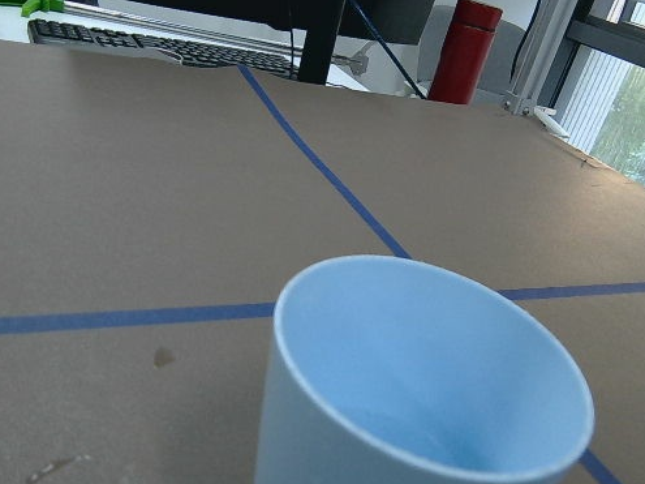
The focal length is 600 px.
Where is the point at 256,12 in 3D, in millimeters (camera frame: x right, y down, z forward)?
(-83, -288, 749)

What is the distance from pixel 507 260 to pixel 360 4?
0.558 metres

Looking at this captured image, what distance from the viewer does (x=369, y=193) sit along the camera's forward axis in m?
0.439

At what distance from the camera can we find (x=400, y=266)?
0.174m

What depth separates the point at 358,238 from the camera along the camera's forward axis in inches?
14.67

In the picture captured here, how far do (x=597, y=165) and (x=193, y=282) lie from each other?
55.6cm

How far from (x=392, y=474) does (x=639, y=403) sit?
23.4 cm

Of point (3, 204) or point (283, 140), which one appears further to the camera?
point (283, 140)

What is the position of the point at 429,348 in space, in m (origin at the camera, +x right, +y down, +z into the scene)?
(0.032, 0.032, 0.182)

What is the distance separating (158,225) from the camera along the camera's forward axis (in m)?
0.328

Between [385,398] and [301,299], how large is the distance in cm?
5.5

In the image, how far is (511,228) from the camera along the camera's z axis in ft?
1.465

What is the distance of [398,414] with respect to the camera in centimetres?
19.2

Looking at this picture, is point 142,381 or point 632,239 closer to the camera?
point 142,381

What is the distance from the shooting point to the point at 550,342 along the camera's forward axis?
15.7 cm

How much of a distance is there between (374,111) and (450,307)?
0.491 meters

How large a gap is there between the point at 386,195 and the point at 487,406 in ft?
0.929

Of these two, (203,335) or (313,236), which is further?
(313,236)

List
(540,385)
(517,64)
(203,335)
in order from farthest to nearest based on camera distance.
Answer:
(517,64) → (203,335) → (540,385)

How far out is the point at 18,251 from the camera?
0.277 metres

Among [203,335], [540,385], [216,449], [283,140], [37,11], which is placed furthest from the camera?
[37,11]

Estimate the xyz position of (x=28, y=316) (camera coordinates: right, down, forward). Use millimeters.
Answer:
(-116, 29, 242)

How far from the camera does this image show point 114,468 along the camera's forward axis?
19.3cm
